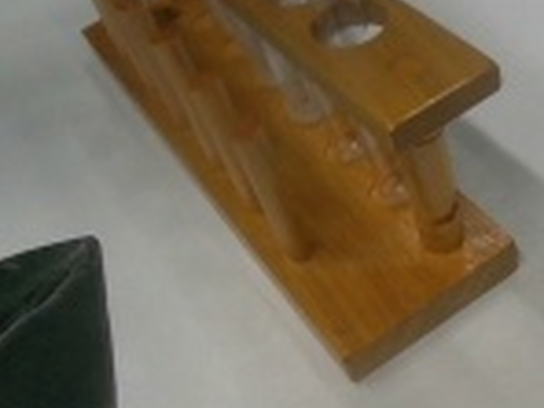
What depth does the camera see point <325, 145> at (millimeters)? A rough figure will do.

about 301mm

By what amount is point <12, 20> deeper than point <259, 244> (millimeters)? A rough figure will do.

about 181mm

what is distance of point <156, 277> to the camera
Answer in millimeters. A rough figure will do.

about 301mm

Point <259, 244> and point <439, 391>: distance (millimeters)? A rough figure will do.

about 81mm

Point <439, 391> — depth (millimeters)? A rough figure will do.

about 234mm

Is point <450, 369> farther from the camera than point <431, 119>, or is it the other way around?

point <450, 369>

